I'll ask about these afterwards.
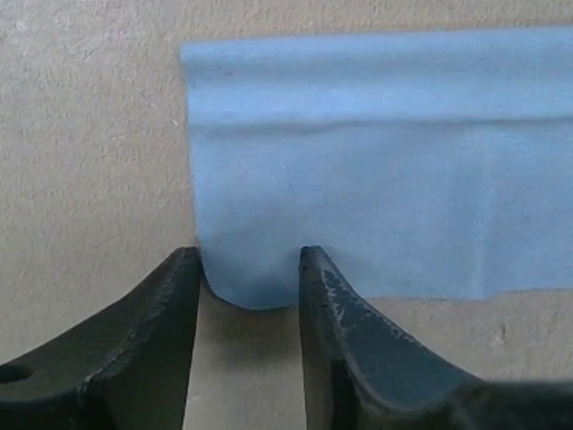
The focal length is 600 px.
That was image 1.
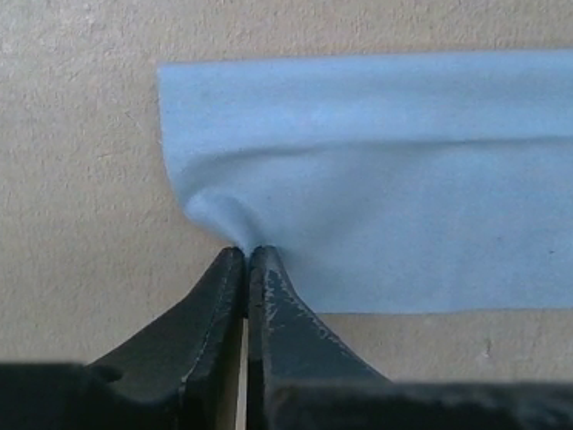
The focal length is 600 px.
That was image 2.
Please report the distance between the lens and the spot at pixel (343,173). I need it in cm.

Approximately 14.6 centimetres.

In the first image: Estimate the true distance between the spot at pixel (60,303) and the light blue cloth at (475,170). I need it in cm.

Approximately 11.1 centimetres.

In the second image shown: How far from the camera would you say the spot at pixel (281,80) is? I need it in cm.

Approximately 14.0 centimetres.

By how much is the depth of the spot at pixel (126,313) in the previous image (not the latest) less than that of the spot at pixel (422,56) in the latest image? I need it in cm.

4.0 centimetres.

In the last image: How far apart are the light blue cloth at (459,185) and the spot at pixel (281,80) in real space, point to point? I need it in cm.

Approximately 5.1 centimetres.

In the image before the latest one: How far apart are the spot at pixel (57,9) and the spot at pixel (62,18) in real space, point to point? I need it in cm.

Approximately 0.2 centimetres.

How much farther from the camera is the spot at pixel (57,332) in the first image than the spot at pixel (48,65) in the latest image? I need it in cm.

2.1 centimetres.

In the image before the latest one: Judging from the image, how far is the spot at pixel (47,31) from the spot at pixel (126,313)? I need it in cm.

Approximately 7.6 centimetres.

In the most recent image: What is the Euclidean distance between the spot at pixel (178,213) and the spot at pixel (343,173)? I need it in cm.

Approximately 4.2 centimetres.

